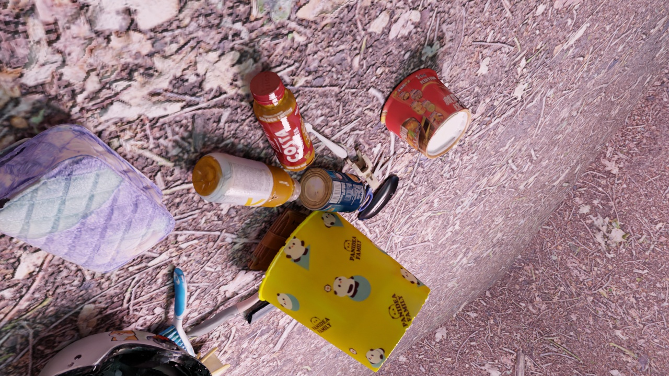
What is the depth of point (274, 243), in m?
0.884
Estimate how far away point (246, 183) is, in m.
0.671
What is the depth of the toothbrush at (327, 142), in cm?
79.5
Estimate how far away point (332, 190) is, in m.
0.826
